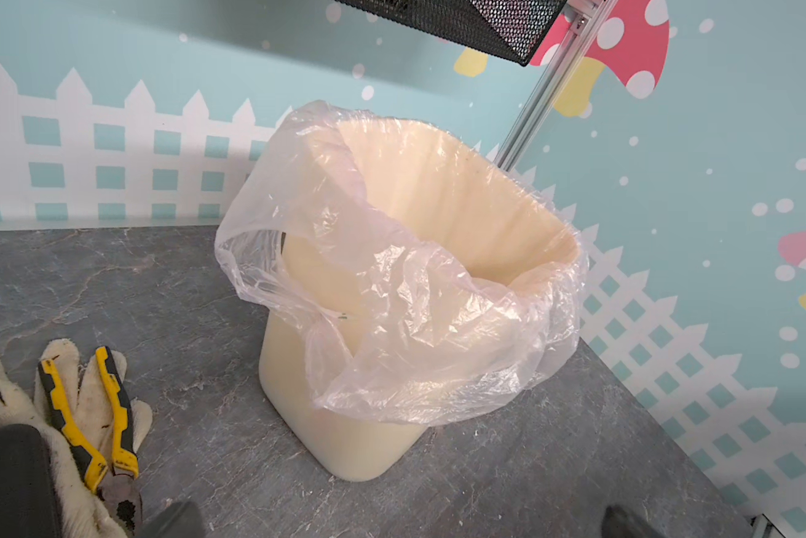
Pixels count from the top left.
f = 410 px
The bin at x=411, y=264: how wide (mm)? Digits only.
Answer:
280
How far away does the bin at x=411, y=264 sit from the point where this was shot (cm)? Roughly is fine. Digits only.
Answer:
21
